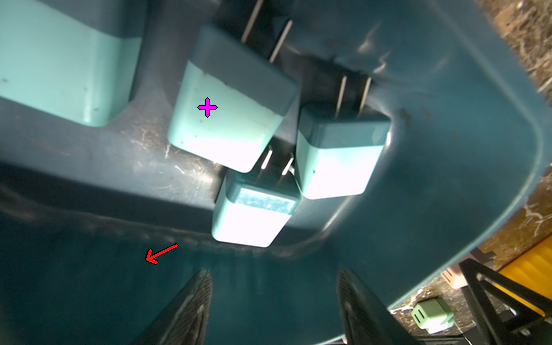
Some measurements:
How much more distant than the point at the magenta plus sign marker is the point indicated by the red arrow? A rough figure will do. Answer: 0.05 metres
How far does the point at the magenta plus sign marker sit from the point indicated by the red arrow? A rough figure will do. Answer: 0.10 metres
